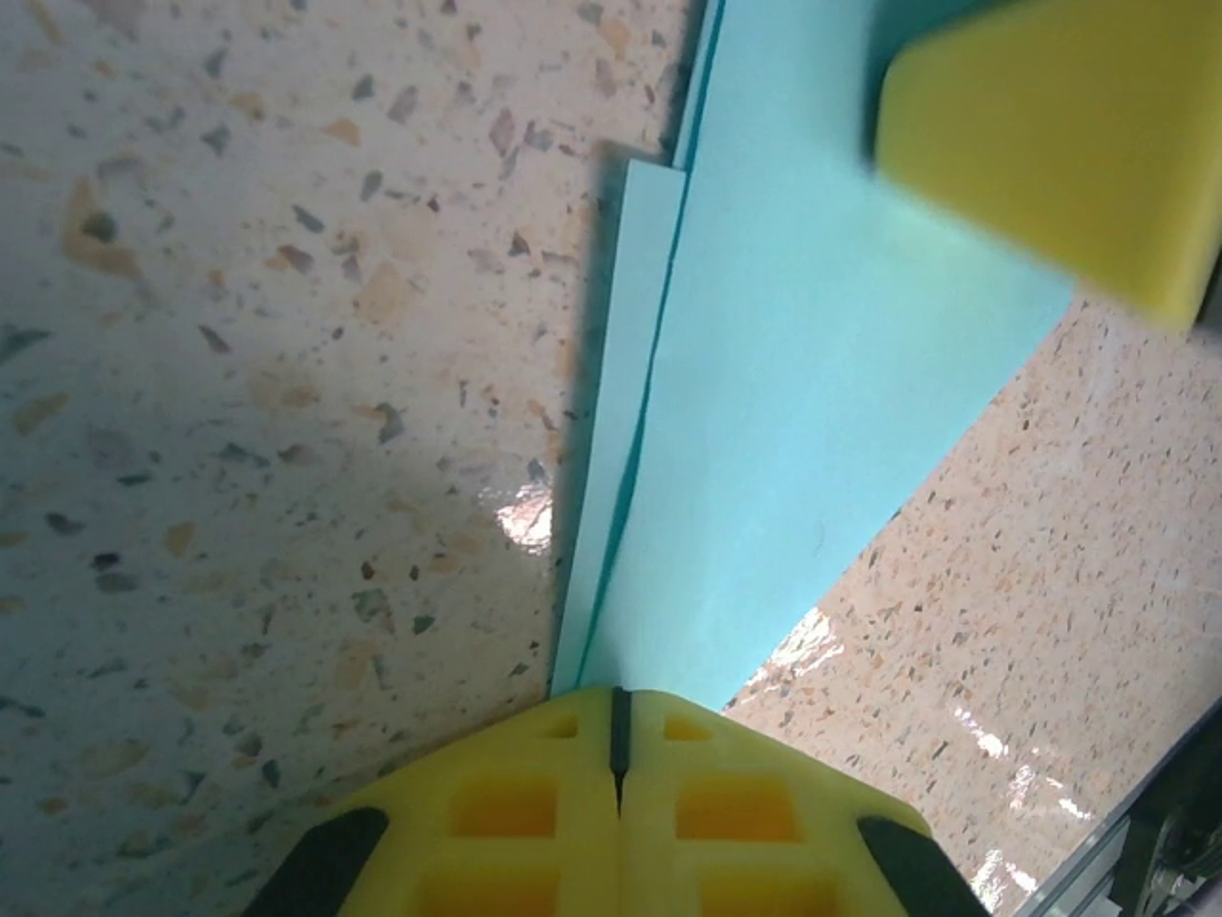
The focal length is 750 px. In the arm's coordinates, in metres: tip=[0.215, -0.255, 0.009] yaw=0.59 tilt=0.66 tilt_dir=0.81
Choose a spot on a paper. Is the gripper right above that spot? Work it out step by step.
Paper: pixel (846, 325)
Where the gripper would land: (608, 719)
Gap right in the image ≈ 0.039 m
Gap up in the image ≈ 0.046 m
Image right, in the arm's axes = (cos(yaw), sin(yaw)) = (cos(0.59), sin(0.59)) = (0.831, 0.556)
Image up, in the arm's axes = (-sin(yaw), cos(yaw)) = (-0.556, 0.831)
Move = gap right * image right + gap up * image up = 0.039 * (0.831, 0.556) + 0.046 * (-0.556, 0.831) = (0.007, 0.060) m
Goal = tip + move = (0.215, -0.255) + (0.007, 0.060) = (0.222, -0.195) m
Length of the move = sqrt(0.007^2 + 0.060^2) = 0.060 m
Lined up (within 0.02 m)? 0.060 >= 0.02, so no
